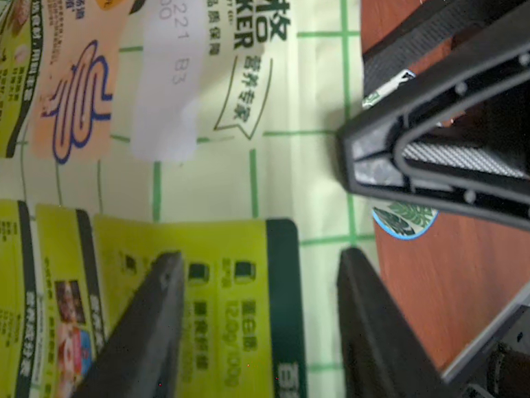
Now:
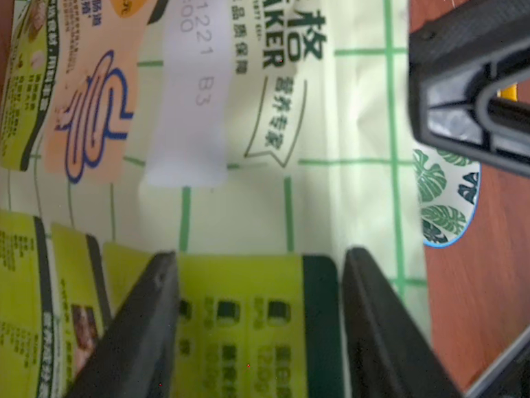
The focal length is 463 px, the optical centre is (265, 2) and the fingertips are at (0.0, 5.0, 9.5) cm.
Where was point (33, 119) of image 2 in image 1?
[17, 109]
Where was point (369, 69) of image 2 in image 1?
[327, 49]
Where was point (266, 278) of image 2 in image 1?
[233, 241]
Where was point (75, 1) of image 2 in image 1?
out of view
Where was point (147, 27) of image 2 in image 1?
[129, 17]
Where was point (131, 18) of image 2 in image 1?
[113, 10]
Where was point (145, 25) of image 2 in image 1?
[127, 16]
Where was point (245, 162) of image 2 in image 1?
[214, 135]
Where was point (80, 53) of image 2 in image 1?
[64, 45]
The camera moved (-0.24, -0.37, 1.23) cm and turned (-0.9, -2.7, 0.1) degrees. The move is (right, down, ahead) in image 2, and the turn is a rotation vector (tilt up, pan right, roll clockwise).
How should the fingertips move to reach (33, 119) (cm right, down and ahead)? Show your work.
Match in image 1: (17, 109)
Lens distortion: small
Without the rotation = (17, 109) rotated by (0.9, 2.7, -0.1) degrees = (45, 99)
Shift in y = 99 - 119 = -20 px
Pixels from centre = 99 - 2 = 97 px
Depth = (focal length * move down - pixels from centre * move ahead) / shift = (463 * (-0.37) - 97 * 1.23) / (-20) = (-171.31 - 119.31) / (-20) = -290.62 / (-20) = 14.5 cm
Right of the camera: about -7.3 cm
Down from the camera: about 3.4 cm
Offset = (right, down, depth) - fingertips = (-7.3, 3.4, 14.5) - (0.0, 5.0, 9.5) = (-7.3, -1.6, 5.0) cm
Between the fingers? no
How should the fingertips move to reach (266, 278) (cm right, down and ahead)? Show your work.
Match in image 1: (233, 241)
Lens distortion: small
Without the rotation = (233, 241) rotated by (0.9, 2.7, -0.1) degrees = (255, 231)
Shift in y = 231 - 278 = -47 px
Pixels from centre = 231 - 2 = 229 px
Depth = (focal length * move down - pixels from centre * move ahead) / shift = (463 * (-0.37) - 229 * 1.23) / (-47) = (-171.31 - 281.67) / (-47) = -452.98 / (-47) = 9.6 cm
Right of the camera: about 0.0 cm
Down from the camera: about 5.3 cm
Offset = (right, down, depth) - fingertips = (0.0, 5.3, 9.6) - (0.0, 5.0, 9.5) = (0.0, 0.3, 0.1) cm
Between the fingers? yes
